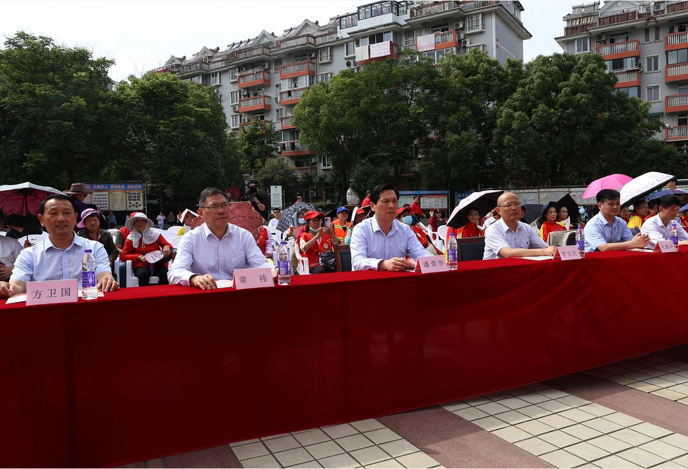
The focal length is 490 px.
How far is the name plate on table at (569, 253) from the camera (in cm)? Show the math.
Edges: (554, 255), (583, 253)
Actual size: about 23.2 cm
Size in the image = sqrt((583 - 554)^2 + (255 - 253)^2) = 29 px
Distance from the camera = focal length * actual size / size in the image = 490 * 23.2 / 29 = 392.0 cm
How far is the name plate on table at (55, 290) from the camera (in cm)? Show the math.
Edges: (26, 294), (77, 290)
Actual size: about 25.5 cm
Size in the image = sqrt((77 - 26)^2 + (294 - 290)^2) = 51 px
Distance from the camera = focal length * actual size / size in the image = 490 * 25.5 / 51 = 245.0 cm
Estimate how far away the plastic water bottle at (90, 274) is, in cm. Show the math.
Edges: (86, 249), (90, 299)
Actual size: about 28.4 cm
Size in the image = sqrt((90 - 86)^2 + (299 - 249)^2) = 50 px
Distance from the camera = focal length * actual size / size in the image = 490 * 28.4 / 50 = 278.3 cm
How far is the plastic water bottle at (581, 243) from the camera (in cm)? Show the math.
Edges: (580, 226), (581, 257)
Actual size: about 28.8 cm
Size in the image = sqrt((581 - 580)^2 + (257 - 226)^2) = 31 px
Distance from the camera = focal length * actual size / size in the image = 490 * 28.8 / 31 = 455.2 cm
